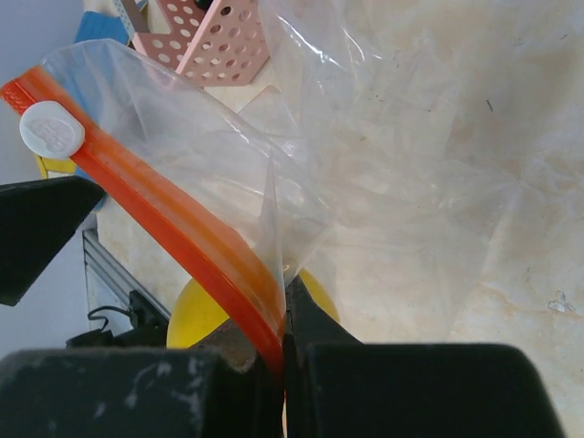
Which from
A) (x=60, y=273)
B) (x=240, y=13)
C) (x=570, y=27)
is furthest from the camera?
(x=60, y=273)

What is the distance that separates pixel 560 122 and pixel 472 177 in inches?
2.03

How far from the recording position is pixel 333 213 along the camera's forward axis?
301 mm

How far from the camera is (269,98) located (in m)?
0.321

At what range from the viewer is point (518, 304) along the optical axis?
221 mm

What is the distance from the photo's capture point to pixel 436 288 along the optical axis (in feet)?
0.838

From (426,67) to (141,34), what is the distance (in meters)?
0.219

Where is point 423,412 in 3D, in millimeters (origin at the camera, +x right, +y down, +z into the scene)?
(11, 16, 30)

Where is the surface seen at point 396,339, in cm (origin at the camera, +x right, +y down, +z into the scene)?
(8.0, 9.3, 28.6)

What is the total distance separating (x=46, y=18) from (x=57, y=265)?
0.431 meters

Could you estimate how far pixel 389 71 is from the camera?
0.246 meters

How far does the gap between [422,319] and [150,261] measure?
42.4cm

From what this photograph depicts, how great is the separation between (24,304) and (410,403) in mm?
857

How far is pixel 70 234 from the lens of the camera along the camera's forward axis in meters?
0.153

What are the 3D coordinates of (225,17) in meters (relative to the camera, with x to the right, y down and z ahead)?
(-0.042, -0.129, 0.238)

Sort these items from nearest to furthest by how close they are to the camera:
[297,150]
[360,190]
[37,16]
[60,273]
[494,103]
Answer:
1. [494,103]
2. [360,190]
3. [297,150]
4. [37,16]
5. [60,273]

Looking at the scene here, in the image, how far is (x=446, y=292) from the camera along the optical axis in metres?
0.251

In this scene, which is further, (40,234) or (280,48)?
(280,48)

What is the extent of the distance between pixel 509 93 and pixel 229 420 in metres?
0.227

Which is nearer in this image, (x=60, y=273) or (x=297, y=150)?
(x=297, y=150)

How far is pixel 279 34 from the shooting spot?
0.284 metres

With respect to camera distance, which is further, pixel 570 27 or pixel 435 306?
pixel 435 306

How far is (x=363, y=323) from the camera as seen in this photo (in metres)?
0.306
